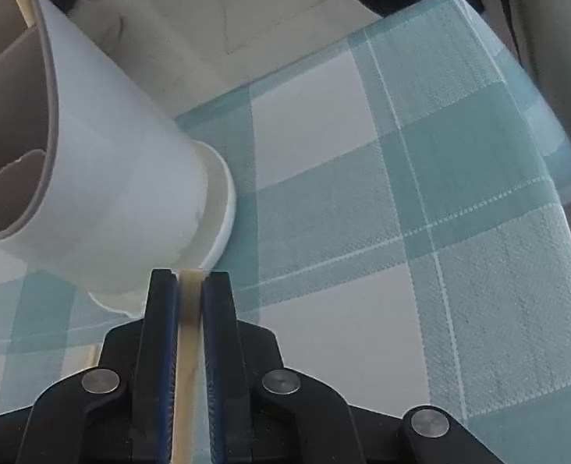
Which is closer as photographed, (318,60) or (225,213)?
(225,213)

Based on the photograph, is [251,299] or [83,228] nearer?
[83,228]

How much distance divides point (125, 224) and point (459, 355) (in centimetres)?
15.4

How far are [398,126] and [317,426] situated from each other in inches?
7.53

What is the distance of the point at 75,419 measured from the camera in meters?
0.067

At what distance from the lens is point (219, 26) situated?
1205 mm

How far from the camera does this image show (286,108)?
28.7 centimetres

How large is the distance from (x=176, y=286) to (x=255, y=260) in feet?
0.439

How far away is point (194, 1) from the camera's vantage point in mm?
1349

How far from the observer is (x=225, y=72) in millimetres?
1085

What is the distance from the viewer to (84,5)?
4.625 feet

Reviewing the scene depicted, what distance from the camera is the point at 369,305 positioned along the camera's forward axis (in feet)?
0.672

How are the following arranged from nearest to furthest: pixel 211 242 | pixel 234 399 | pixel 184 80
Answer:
pixel 234 399 < pixel 211 242 < pixel 184 80

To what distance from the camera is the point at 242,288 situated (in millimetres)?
243

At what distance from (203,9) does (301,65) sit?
116.5 centimetres

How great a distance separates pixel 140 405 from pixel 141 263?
0.159 m

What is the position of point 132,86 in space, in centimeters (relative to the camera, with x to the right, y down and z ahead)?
(-7.3, -7.0, 21.7)

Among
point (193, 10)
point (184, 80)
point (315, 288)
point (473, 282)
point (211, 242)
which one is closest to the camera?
point (473, 282)

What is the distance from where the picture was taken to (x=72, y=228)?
195 mm

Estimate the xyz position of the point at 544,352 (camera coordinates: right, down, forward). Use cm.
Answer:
(9.7, 4.6, 15.6)

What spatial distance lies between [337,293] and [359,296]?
0.011 meters

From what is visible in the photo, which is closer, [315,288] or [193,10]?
[315,288]

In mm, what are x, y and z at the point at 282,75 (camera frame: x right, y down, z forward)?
(0, -101, 302)
